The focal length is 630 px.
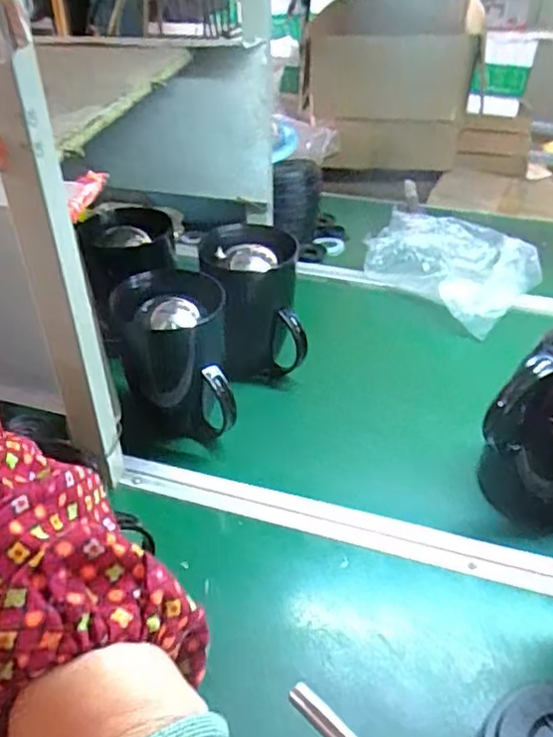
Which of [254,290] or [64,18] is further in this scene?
[64,18]

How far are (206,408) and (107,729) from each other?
577 millimetres

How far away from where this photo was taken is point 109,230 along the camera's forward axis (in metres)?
0.857

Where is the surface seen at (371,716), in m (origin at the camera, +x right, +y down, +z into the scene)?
(0.080, 0.295, 0.528)

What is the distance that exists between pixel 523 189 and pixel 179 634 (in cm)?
181.9

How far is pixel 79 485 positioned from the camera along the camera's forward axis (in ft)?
0.983

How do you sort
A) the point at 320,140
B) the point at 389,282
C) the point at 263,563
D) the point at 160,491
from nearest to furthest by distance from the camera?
the point at 263,563, the point at 160,491, the point at 389,282, the point at 320,140

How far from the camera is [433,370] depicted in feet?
3.287

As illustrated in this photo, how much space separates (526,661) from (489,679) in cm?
4.4

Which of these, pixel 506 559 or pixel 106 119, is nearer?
pixel 506 559

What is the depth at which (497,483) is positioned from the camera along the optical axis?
0.701 meters

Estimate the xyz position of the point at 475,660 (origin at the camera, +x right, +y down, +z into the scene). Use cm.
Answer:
(18.0, 26.4, 56.8)

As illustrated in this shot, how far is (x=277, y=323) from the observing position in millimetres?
856

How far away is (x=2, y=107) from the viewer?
1.515 ft

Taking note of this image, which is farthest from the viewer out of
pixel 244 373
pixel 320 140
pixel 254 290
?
pixel 320 140

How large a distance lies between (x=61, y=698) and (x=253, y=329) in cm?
66.8

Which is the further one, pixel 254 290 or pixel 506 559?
pixel 254 290

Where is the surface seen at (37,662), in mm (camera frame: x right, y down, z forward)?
(-86, 105, 221)

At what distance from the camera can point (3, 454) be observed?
0.951 feet

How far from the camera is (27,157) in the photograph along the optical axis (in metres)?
0.483

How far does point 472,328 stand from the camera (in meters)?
0.998

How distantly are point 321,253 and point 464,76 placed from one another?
1054mm

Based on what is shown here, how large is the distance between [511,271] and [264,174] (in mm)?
444
